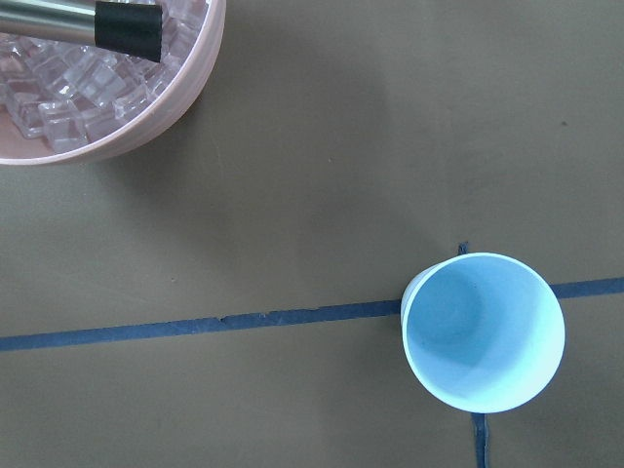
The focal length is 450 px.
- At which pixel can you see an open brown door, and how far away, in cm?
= Not in frame
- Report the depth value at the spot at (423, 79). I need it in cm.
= 30.4
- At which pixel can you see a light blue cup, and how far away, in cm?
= (483, 331), 28.7 centimeters
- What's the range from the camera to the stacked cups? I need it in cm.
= Not found
